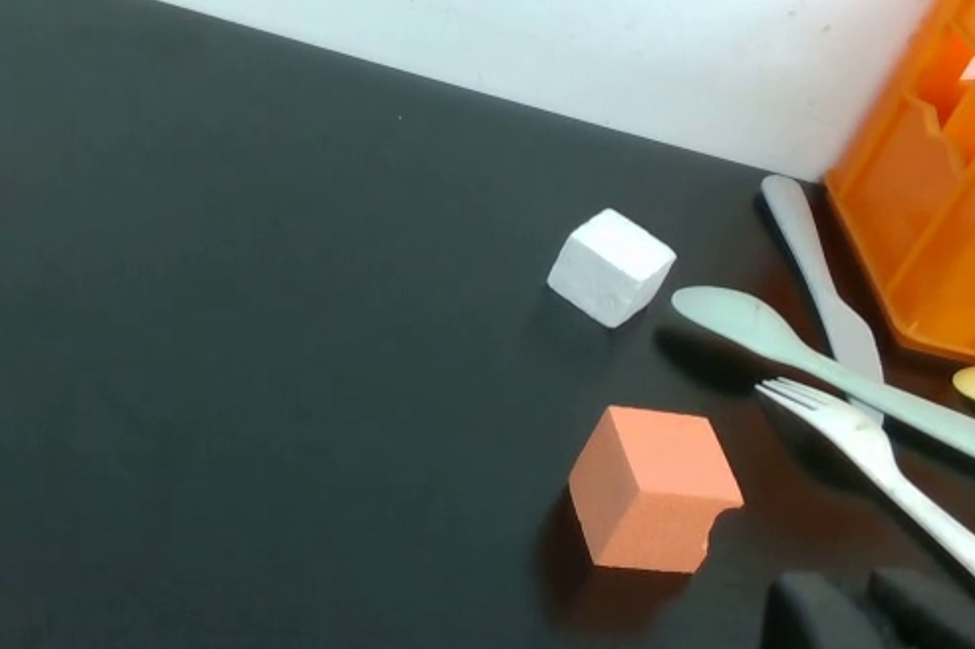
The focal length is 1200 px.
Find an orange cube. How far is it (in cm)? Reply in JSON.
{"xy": [654, 481], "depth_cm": 36.1}
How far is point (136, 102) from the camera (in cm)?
51.4
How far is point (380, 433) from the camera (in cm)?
39.9
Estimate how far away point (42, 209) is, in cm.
44.0
